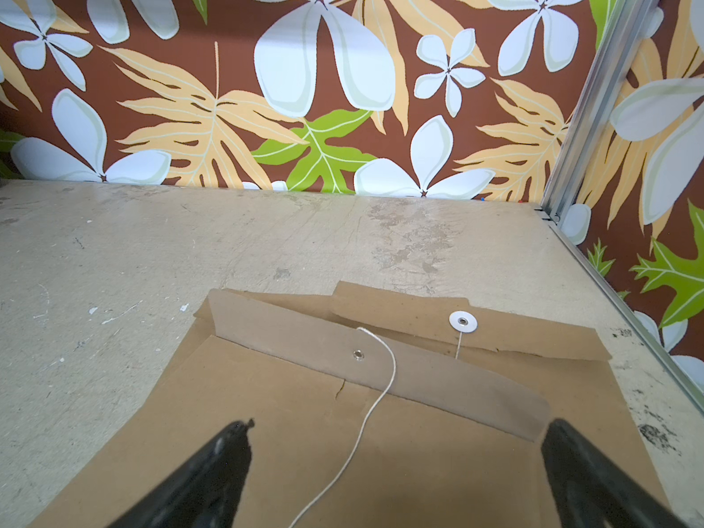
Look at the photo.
The correct sideways move for the gripper to avoid the white disc near (461,320) is to the left.
Pushing the white disc near (461,320) to the file bag near (292,438) moves it, in depth from the camera, closer
Which way the file bag near (292,438) moves to reach the white disc near (461,320), left or right in the image: right.
The way the white disc near (461,320) must go, vertically in the frame, to land at the file bag near (292,438) is down.
